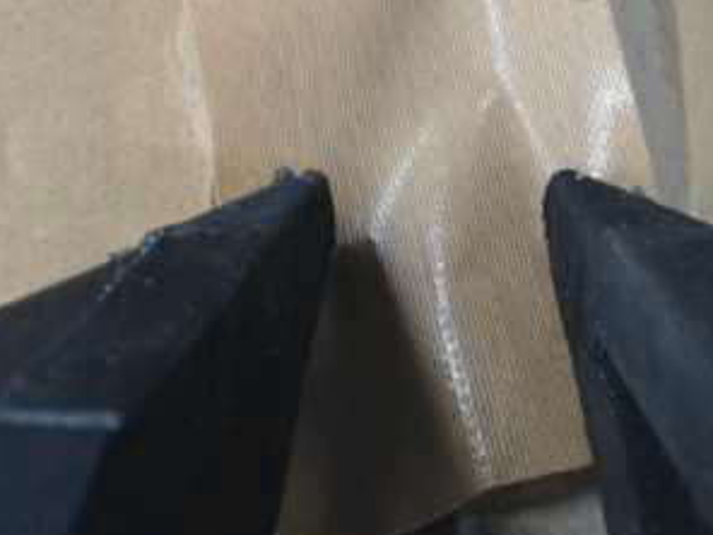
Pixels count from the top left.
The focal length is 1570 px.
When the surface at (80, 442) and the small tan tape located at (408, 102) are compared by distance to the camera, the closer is the surface at (80, 442).
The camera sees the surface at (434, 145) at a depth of seventeen centimetres.
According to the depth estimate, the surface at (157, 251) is thirteen centimetres from the camera.
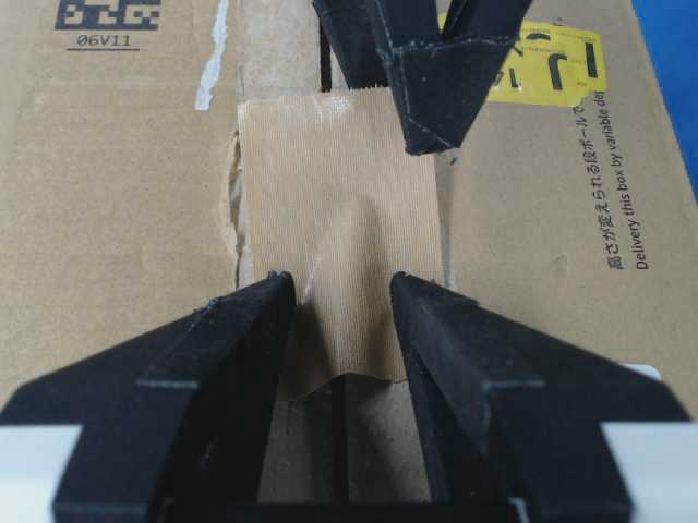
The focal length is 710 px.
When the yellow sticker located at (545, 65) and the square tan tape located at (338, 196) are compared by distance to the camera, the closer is the square tan tape.
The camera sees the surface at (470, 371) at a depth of ten centimetres.
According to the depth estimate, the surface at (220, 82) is twenty centimetres from the camera.
